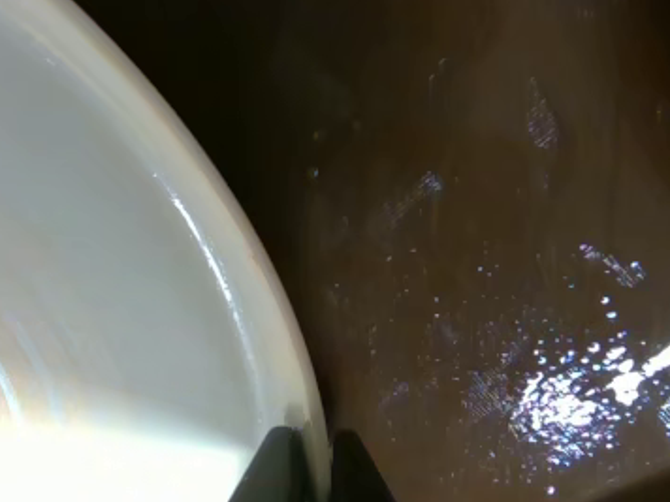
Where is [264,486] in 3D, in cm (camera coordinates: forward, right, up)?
(7.3, -0.8, -2.8)

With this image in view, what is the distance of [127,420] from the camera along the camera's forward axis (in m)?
0.103

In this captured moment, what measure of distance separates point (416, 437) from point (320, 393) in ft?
0.059

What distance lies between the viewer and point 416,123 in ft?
0.268

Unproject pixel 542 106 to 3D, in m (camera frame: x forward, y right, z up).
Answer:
(0.080, 0.027, 0.019)

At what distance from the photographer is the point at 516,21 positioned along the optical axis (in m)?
0.076

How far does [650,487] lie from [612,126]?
63mm

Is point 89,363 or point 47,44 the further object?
point 89,363

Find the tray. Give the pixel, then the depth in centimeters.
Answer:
(526,183), 8.4 centimeters

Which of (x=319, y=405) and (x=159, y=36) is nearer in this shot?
(x=159, y=36)

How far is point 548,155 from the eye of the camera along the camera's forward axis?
0.082 meters

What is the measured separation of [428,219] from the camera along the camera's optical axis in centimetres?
8.7

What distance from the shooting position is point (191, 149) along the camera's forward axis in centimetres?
8.4

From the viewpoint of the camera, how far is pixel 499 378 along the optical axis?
9.7cm

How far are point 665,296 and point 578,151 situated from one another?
0.086ft

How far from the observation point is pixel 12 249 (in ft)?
0.302

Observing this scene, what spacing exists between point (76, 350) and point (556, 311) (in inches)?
2.99
